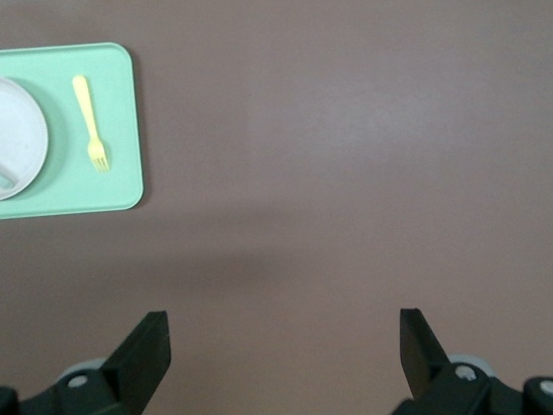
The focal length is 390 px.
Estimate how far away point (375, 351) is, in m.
0.651
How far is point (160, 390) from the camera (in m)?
0.646
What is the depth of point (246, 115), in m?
0.632
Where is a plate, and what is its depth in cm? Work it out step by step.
Pixel: (10, 137)
Edge pixels: (16, 83), (16, 194)
Span in pixels = 194 - 83 = 111 px
Actual span: about 17.4 cm
Distance from the camera = focal length * actual span / span in pixels = 390 * 17.4 / 111 = 61.1 cm
